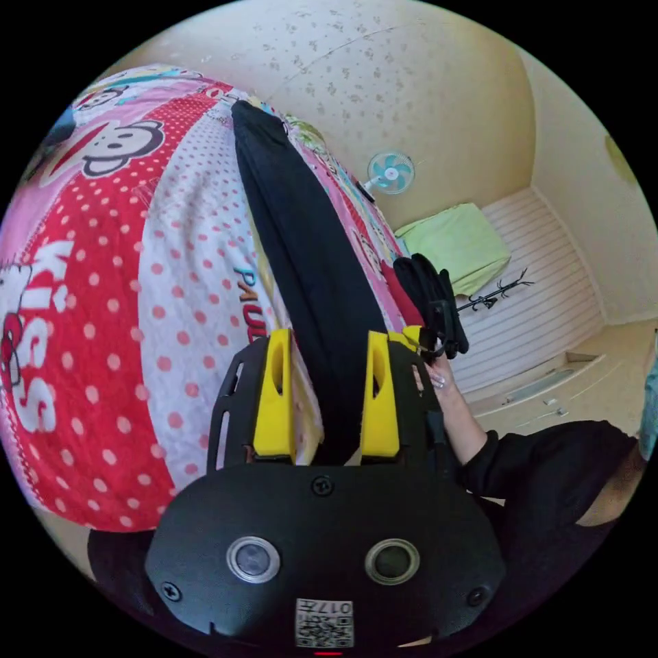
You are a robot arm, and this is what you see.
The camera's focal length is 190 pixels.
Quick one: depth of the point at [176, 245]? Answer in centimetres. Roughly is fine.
It's 12 cm away.
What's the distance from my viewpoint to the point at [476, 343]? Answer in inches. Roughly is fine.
Around 81 in.
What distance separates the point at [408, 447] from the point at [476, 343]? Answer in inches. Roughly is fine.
It's about 105 in.
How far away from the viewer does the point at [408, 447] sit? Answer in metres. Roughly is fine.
It's roughly 0.06 m from the lens.
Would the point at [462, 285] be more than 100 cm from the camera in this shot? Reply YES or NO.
YES
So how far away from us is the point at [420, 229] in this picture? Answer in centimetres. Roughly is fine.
I'd say 196 cm.
